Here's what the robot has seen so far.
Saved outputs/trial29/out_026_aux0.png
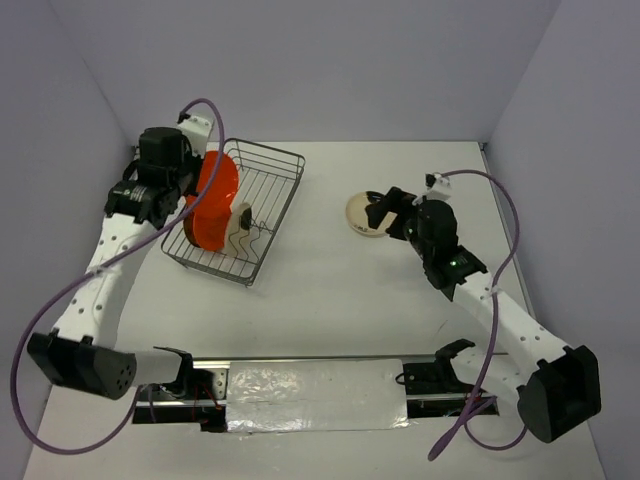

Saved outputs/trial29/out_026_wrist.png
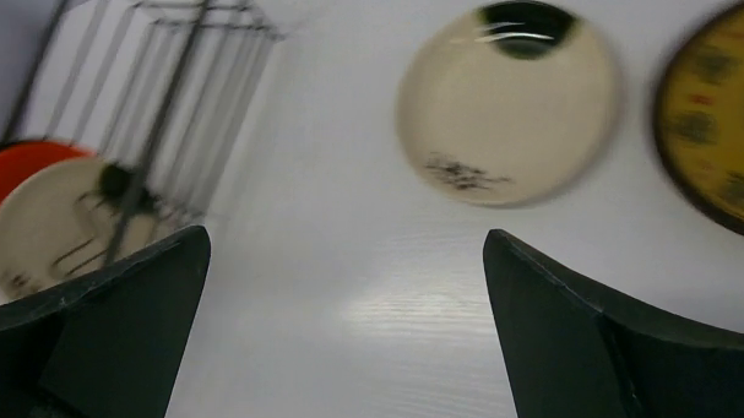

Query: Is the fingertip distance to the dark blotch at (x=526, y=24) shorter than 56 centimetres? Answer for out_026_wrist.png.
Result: yep
